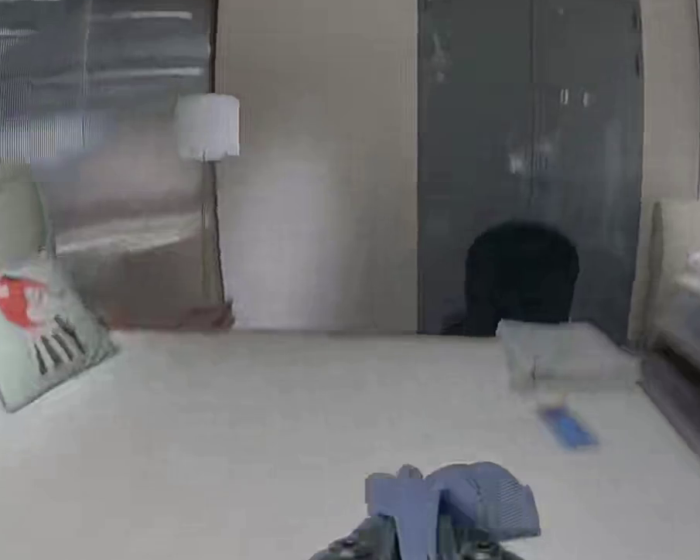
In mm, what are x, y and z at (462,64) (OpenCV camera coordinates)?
(643, -1349, 2471)

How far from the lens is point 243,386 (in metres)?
0.977

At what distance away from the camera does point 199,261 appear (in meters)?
2.758

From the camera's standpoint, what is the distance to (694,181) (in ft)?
7.348

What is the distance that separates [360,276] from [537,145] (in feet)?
4.595

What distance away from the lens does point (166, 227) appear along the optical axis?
2.441 m

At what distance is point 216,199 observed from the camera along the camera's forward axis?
2.982 metres

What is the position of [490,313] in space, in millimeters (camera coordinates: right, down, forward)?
(580, 135, 1759)

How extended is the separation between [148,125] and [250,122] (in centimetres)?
75.8

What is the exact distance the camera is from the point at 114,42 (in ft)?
6.154

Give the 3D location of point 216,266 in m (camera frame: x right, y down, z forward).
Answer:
(-0.917, -0.105, 2.971)

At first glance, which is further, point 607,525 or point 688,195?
point 688,195

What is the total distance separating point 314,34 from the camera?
8.617ft

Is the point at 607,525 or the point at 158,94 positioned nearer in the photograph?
the point at 607,525

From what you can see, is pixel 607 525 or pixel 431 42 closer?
pixel 607 525

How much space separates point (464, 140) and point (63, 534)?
8.694 feet

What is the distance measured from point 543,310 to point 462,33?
184.3 centimetres

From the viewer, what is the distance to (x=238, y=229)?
297.9 centimetres

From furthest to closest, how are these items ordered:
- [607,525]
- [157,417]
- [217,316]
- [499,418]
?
[217,316], [157,417], [499,418], [607,525]

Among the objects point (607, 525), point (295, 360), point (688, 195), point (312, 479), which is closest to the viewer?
point (607, 525)

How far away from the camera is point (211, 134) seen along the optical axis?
2.107 m

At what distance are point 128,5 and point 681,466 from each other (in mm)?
2853

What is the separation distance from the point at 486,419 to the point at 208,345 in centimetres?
84.6
